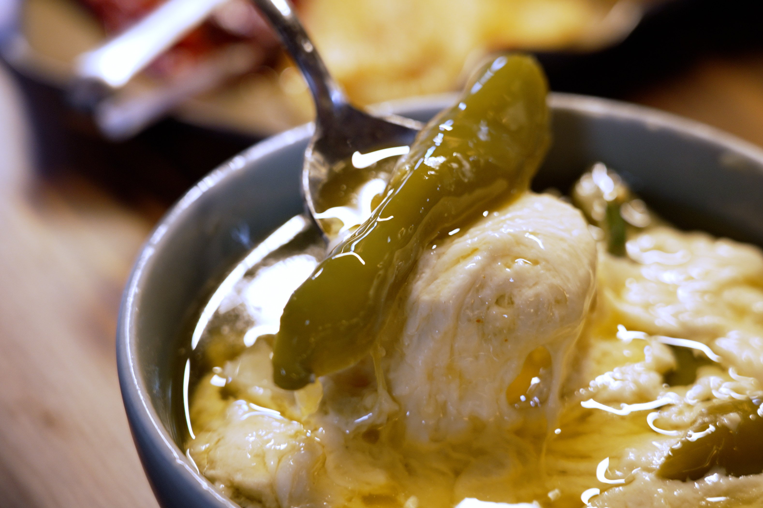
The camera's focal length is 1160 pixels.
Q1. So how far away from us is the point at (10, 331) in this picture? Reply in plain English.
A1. 261 mm, roughly.

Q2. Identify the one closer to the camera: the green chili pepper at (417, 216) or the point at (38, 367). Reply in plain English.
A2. Going with the green chili pepper at (417, 216).

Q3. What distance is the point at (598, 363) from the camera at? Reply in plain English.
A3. Roughly 213 mm.

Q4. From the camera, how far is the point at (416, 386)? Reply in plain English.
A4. 197 mm or so.

